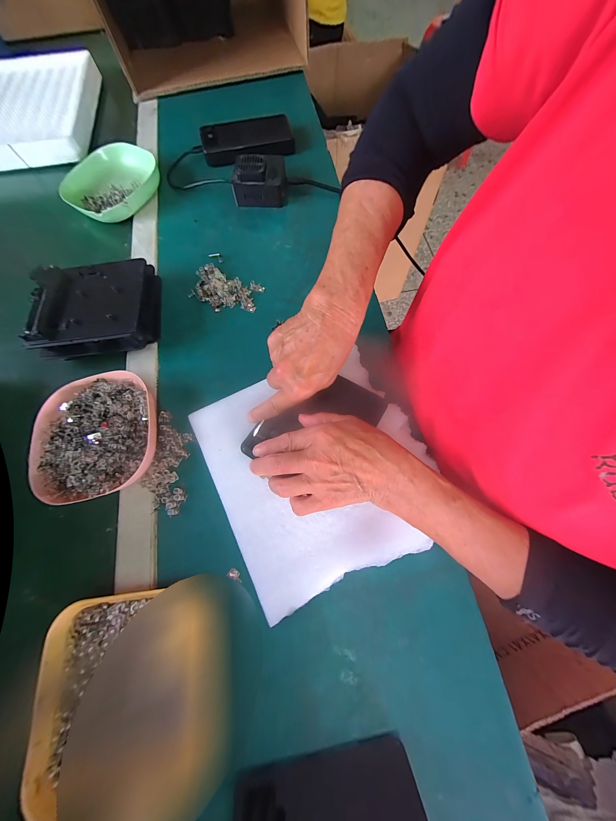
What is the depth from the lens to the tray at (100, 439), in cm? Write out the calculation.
Opposite edges: (92, 375), (92, 499)
Real size across the view ≈ 13.4 cm
Apparent size = 499 - 375 = 124 px
Focal length ≈ 260 px
Distance from the camera = focal length · real size / apparent size = 260 · 13.4 / 124 = 28.1 cm
